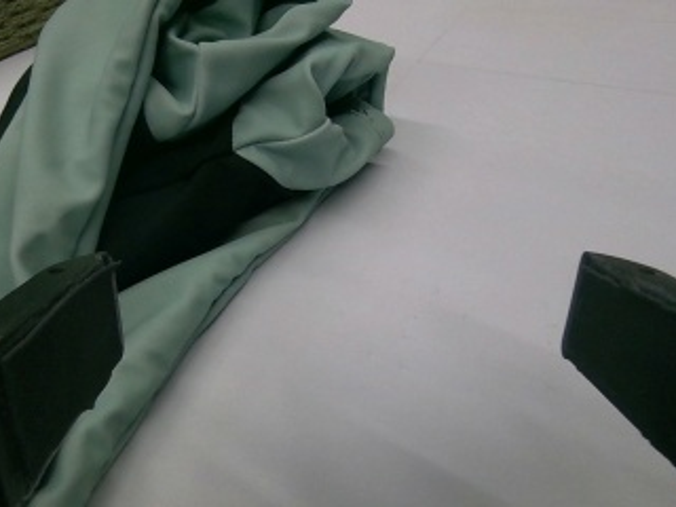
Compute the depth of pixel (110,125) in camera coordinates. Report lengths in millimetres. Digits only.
136
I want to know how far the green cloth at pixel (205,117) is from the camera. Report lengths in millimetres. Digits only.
151
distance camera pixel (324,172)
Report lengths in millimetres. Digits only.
177
